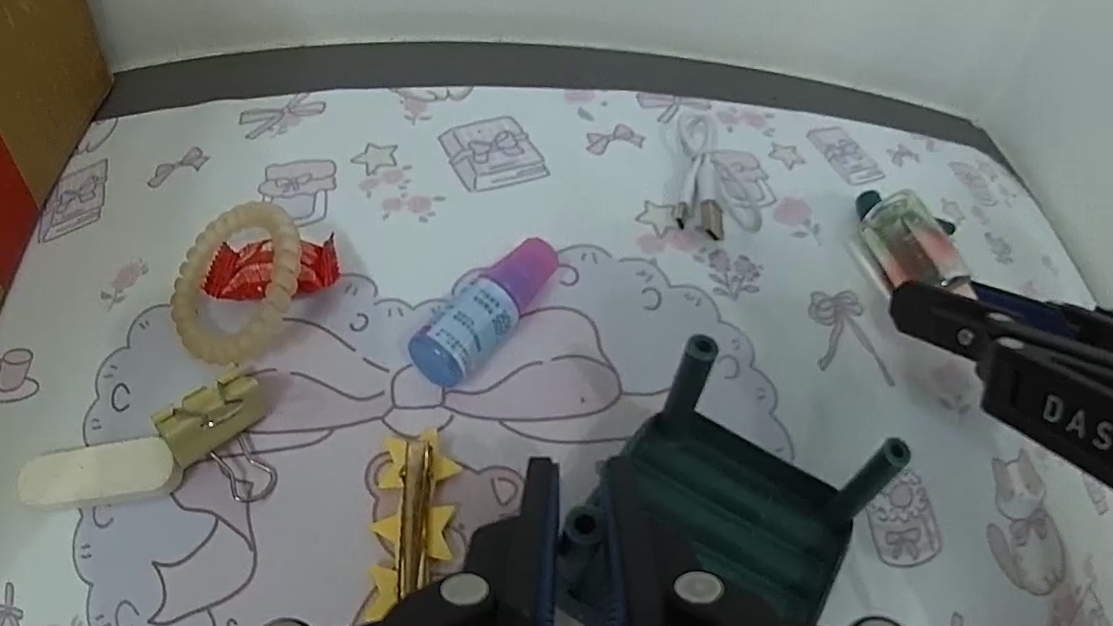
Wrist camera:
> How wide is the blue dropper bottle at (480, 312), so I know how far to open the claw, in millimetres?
Approx. 22 millimetres
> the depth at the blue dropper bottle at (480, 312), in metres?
Approx. 0.168 metres
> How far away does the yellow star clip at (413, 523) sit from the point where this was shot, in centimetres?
Approx. 14.3 centimetres
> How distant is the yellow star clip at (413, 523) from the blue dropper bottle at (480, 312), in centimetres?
Approx. 6.2 centimetres
